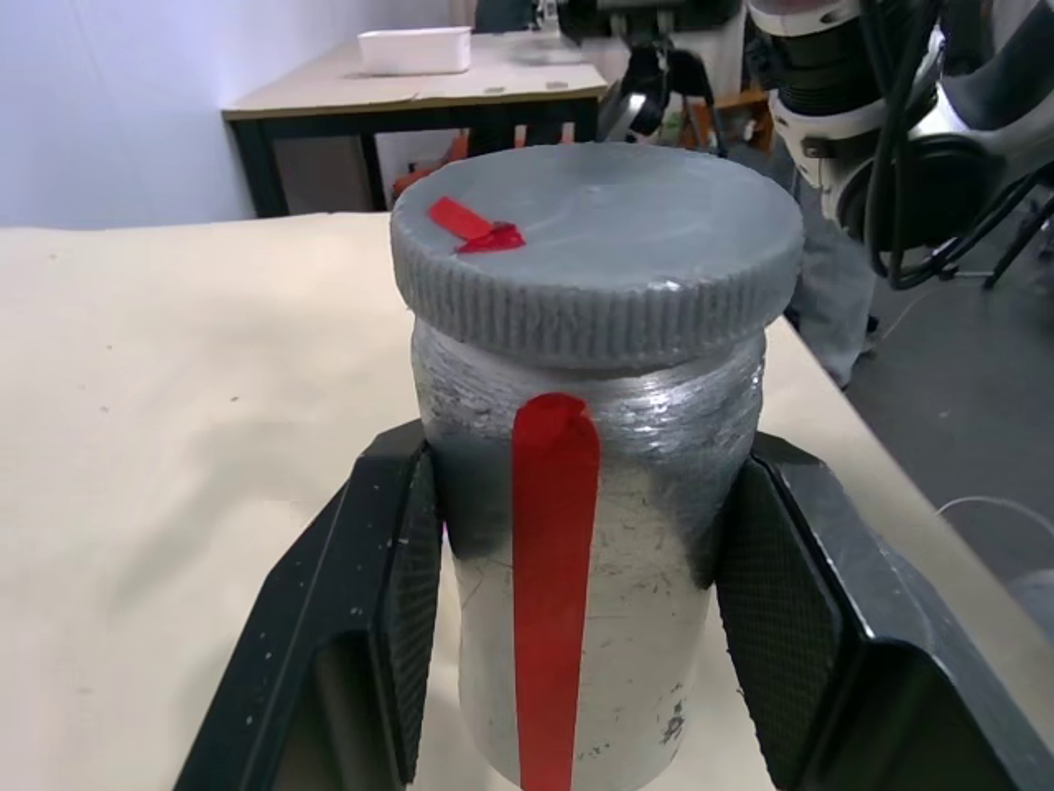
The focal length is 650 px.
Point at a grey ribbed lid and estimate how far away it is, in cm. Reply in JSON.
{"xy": [661, 254], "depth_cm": 6.5}
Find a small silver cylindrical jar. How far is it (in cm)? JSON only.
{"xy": [646, 284], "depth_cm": 6.0}
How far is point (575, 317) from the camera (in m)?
0.061
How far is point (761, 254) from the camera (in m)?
0.065
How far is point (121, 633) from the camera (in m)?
0.272
